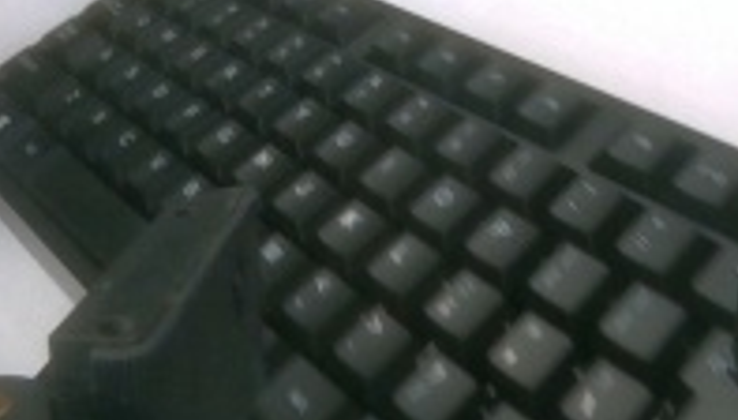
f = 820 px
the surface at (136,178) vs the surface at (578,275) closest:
The surface at (578,275).
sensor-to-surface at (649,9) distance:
262 mm.
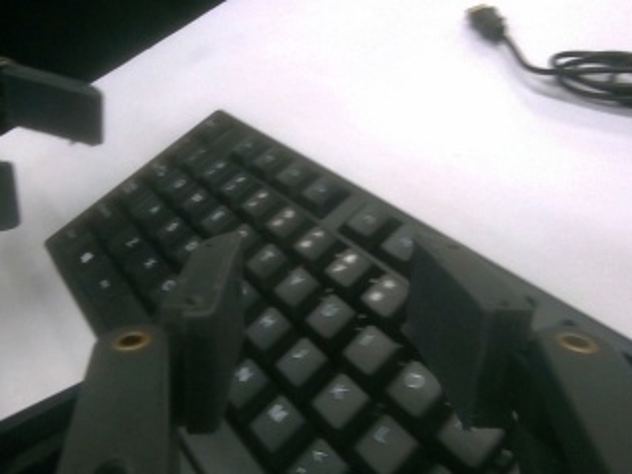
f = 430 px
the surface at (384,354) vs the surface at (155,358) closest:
The surface at (155,358).
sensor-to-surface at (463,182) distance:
211 mm.
